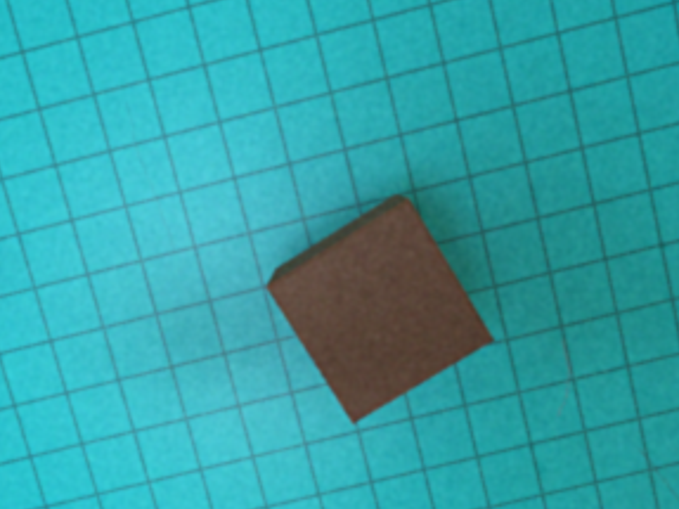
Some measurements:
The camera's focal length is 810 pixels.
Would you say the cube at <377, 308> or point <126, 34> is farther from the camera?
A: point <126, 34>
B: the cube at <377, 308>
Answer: A: point <126, 34>
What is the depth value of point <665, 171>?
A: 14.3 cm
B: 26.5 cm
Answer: B: 26.5 cm
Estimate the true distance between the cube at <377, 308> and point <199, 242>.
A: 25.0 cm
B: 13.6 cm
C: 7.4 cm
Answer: C: 7.4 cm
